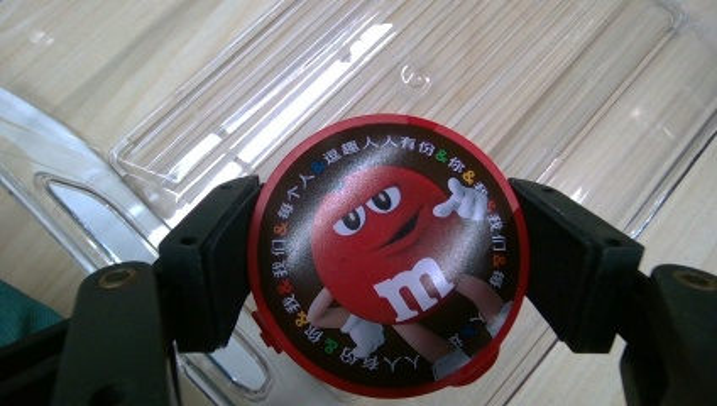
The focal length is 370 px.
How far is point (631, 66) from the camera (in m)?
0.18
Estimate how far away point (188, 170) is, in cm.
16.5
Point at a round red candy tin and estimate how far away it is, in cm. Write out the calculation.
Location: (389, 235)
Edges: (249, 256), (526, 256)
Span in pixels = 526 - 249 = 277 px
Actual span ~ 5.6 cm
Distance from the camera = focal length * actual span / span in pixels = 370 * 5.6 / 277 = 7.5 cm
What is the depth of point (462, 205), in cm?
7.3
